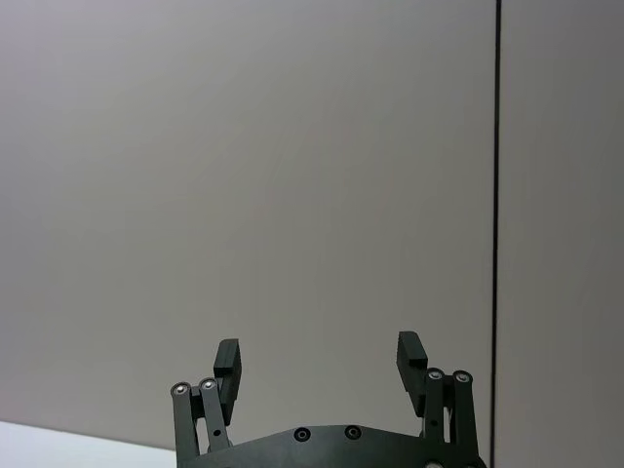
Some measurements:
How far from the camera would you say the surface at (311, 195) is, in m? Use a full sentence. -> Relative to the camera, the surface at (311, 195) sits at a depth of 0.390 metres.
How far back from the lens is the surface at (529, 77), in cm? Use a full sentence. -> The depth of the surface at (529, 77) is 32.6 centimetres.
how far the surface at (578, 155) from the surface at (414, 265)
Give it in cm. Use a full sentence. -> Measured in 3D, the distance from the surface at (578, 155) to the surface at (414, 265) is 16.6 centimetres.
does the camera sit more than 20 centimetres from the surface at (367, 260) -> Yep
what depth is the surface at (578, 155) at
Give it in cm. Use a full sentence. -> Along the camera's viewing axis, the surface at (578, 155) is 32.2 centimetres out.
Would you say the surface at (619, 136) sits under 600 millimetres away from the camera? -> Yep
